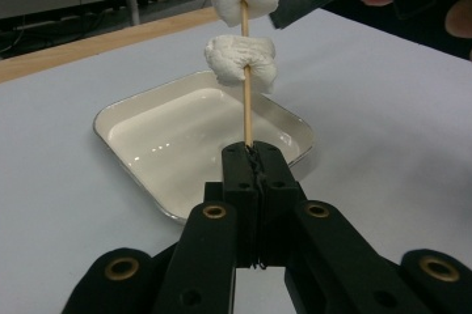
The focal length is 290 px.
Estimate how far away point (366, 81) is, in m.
0.350
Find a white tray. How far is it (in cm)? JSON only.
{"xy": [167, 128], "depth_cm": 26.7}
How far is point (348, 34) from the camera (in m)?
0.447
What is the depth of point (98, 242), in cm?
18.7
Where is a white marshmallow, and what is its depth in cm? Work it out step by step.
Pixel: (234, 52)
Endpoints: (238, 83), (242, 37)
Span in the image = sqrt((242 - 238)**2 + (83 - 37)**2) = 46 px
Real span ~ 2.4 cm
Distance from the camera = focal length * real span / span in the image = 290 * 2.4 / 46 = 15.1 cm
